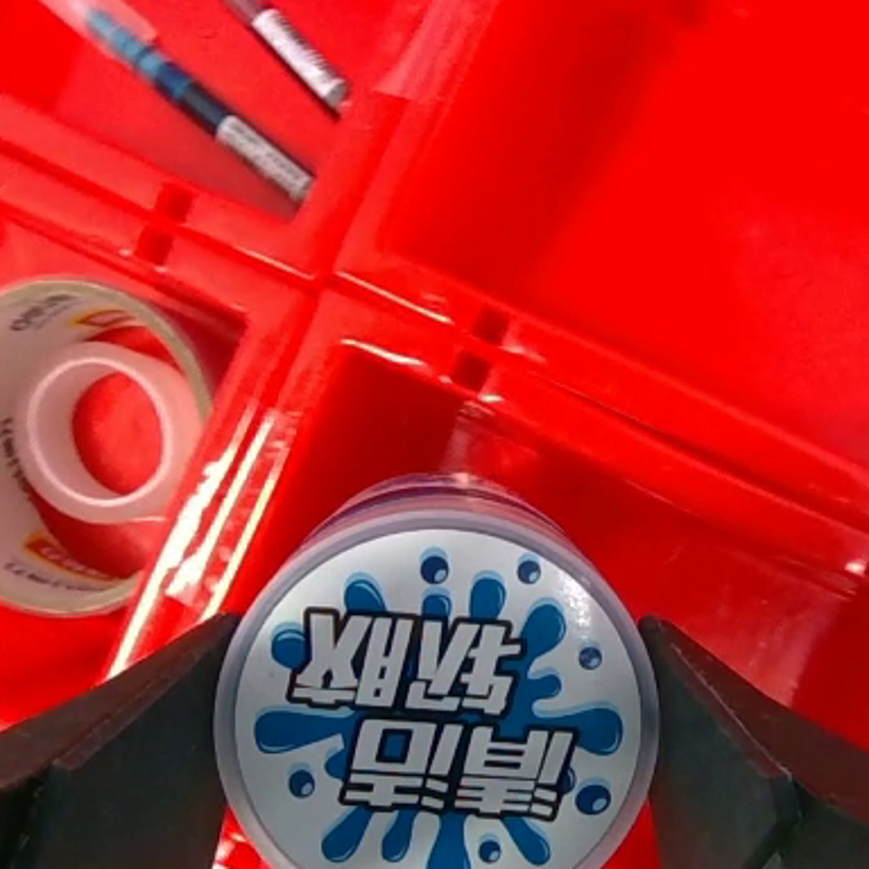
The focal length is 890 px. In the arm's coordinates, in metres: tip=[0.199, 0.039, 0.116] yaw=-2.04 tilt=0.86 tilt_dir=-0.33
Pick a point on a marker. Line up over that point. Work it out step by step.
Marker: at (245, 139)
Going straight down, the gripper lands at: (440, 641)
Gap right in the image ≈ -0.075 m
Gap up in the image ≈ 0.127 m
Image right, in the arm's axes = (cos(yaw), sin(yaw)) = (cos(-2.04), sin(-2.04)) = (-0.452, -0.892)
Image up, in the arm's axes = (-sin(yaw), cos(yaw)) = (0.892, -0.452)
Move = gap right × image right + gap up × image up = -0.075 × (-0.452, -0.892) + 0.127 × (0.892, -0.452) = (0.147, 0.009) m
Target = tip + move = (0.199, 0.039) + (0.147, 0.009) = (0.346, 0.048) m
Distance to move = √(0.147² + 0.009²) = 0.147 m
Already lined up (within 0.02 m)? 0.147 ≥ 0.02, so no
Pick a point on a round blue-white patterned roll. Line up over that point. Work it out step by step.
Round blue-white patterned roll: at (437, 704)
Going straight down, the gripper lands at: (440, 641)
Gap right in the image ≈ 0.005 m
Gap up in the image ≈ -0.005 m
Image right, in the arm's axes = (cos(yaw), sin(yaw)) = (cos(-2.04), sin(-2.04)) = (-0.452, -0.892)
Image up, in the arm's axes = (-sin(yaw), cos(yaw)) = (0.892, -0.452)
Move = gap right × image right + gap up × image up = 0.005 × (-0.452, -0.892) + (-0.005) × (0.892, -0.452) = (-0.007, -0.002) m
Target = tip + move = (0.199, 0.039) + (-0.007, -0.002) = (0.192, 0.037) m
Distance to move = √((-0.007)² + (-0.002)²) = 0.007 m
Already lined up (within 0.02 m)? 0.007 < 0.02, so yes
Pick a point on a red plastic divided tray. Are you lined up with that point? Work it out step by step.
Red plastic divided tray: at (784, 284)
Going straight down, the gripper lands at: (440, 641)
Gap right in the image ≈ 0.073 m
Gap up in the image ≈ 0.083 m
Image right, in the arm's axes = (cos(yaw), sin(yaw)) = (cos(-2.04), sin(-2.04)) = (-0.452, -0.892)
Image up, in the arm's axes = (-sin(yaw), cos(yaw)) = (0.892, -0.452)
Move = gap right × image right + gap up × image up = 0.073 × (-0.452, -0.892) + 0.083 × (0.892, -0.452) = (0.041, -0.103) m
Target = tip + move = (0.199, 0.039) + (0.041, -0.103) = (0.240, -0.064) m
Distance to move = √(0.041² + (-0.103)²) = 0.111 m
Lined up (within 0.02 m)? 0.111 ≥ 0.02, so no
